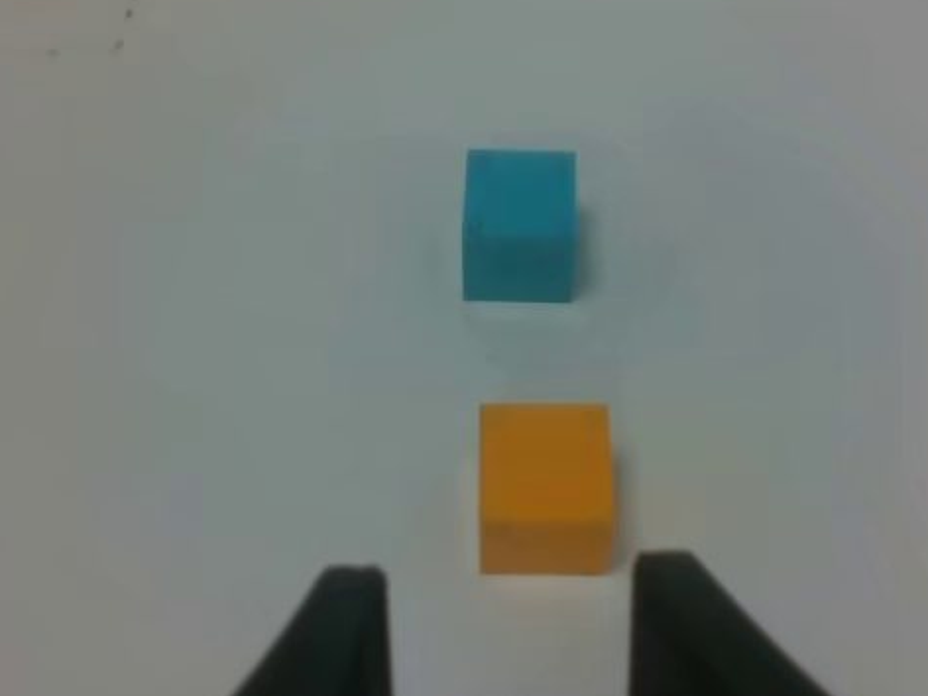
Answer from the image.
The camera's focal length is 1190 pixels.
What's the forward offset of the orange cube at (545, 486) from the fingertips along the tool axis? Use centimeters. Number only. 20
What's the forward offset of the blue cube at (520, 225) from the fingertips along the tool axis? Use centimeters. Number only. 29
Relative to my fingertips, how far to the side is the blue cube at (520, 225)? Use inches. right by 1
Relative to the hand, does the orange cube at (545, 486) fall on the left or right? right
